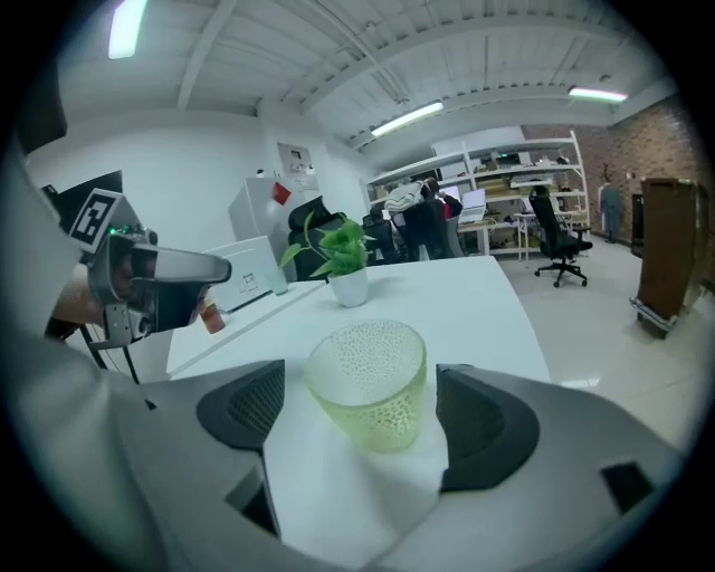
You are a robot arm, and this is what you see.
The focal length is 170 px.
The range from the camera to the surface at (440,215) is 127 centimetres.
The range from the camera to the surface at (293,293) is 62 centimetres.
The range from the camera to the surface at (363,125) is 251 centimetres.
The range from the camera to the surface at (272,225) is 113 centimetres.
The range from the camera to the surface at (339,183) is 265 centimetres.
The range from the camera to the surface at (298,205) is 131 centimetres.
